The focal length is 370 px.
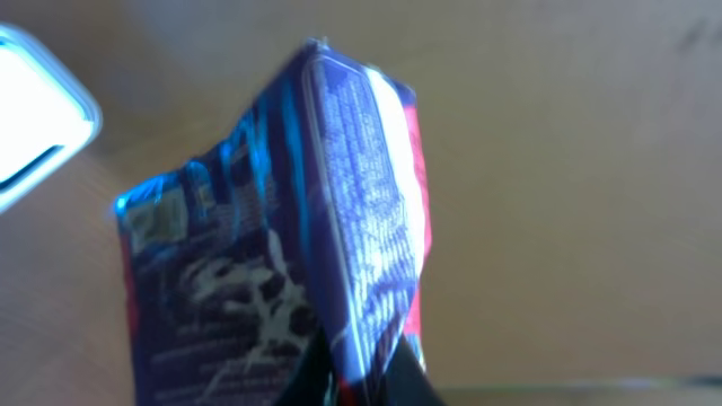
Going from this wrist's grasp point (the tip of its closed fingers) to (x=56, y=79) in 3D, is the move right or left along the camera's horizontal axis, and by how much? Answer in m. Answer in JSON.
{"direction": "left", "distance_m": 0.205}

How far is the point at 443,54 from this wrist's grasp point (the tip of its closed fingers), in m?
0.262

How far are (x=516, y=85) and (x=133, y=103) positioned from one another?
13.92 inches

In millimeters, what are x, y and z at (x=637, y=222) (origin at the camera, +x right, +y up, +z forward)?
(310, -23, 400)

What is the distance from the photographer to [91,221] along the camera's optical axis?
0.339 meters

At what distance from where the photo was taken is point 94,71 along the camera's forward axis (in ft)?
1.090

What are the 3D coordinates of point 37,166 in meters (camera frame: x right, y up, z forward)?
(-0.213, 0.023, 0.242)

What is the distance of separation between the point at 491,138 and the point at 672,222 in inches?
9.42

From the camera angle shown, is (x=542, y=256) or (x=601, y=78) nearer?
(x=601, y=78)

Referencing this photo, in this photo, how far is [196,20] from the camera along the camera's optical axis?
294mm

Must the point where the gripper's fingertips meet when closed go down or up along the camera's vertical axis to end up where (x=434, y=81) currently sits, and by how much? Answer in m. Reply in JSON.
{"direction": "up", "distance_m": 0.137}

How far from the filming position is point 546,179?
371mm

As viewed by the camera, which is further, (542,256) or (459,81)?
(542,256)

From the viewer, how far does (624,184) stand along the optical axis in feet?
1.200

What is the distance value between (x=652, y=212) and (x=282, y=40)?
41.4 cm

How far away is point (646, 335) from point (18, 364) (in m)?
0.742

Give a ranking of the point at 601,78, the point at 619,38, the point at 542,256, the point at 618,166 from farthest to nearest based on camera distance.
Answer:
1. the point at 542,256
2. the point at 618,166
3. the point at 601,78
4. the point at 619,38

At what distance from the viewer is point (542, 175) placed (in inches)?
14.46

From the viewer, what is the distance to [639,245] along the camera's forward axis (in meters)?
0.423

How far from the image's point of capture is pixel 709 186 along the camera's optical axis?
35.8 centimetres

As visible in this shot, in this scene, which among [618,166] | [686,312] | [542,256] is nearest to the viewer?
[618,166]

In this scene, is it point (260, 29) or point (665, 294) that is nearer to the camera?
point (260, 29)

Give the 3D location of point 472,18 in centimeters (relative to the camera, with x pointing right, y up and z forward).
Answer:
(8.6, 13.8, 27.4)

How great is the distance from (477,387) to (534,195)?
43.8 cm

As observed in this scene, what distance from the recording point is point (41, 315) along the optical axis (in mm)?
286

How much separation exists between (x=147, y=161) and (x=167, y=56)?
13.5cm

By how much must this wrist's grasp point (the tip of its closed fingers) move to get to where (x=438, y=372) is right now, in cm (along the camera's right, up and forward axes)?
(14.6, -27.5, 56.5)
